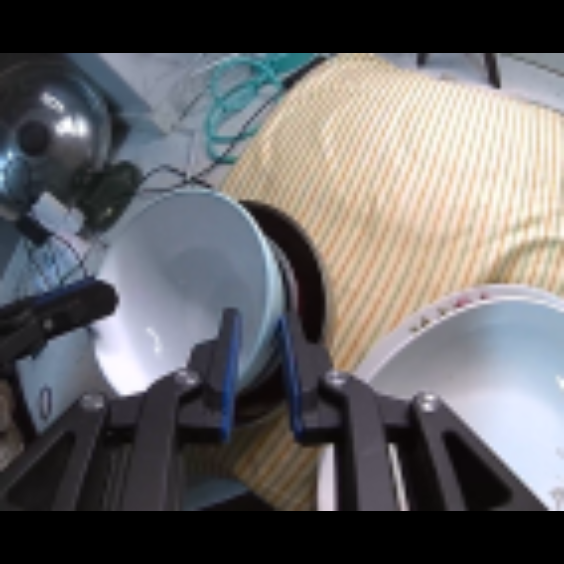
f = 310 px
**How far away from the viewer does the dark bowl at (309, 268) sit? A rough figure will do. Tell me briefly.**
Estimated at 6 inches.

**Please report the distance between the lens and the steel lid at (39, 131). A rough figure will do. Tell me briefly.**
Close to 13 inches.

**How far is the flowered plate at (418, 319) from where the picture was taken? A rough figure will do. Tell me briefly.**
Maybe 7 inches.

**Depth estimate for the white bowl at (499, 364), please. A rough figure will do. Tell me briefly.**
Estimated at 5 inches.

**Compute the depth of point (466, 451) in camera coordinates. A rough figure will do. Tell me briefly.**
Close to 2 inches.

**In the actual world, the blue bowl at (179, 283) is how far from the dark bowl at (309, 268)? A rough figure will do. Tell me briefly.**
Looks like 3 inches.

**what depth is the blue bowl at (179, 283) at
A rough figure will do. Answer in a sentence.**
The blue bowl at (179, 283) sits about 7 inches away.

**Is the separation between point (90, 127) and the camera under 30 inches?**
Yep.

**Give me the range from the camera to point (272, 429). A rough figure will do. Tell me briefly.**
About 8 inches.

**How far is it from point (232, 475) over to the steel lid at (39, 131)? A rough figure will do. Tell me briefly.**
roughly 22 inches

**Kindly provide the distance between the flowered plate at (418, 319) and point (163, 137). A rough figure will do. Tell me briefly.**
Around 19 inches, point to point.

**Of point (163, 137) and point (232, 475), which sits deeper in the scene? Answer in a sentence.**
The farther one is point (163, 137).

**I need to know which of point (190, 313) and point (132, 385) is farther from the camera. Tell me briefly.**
Point (190, 313).

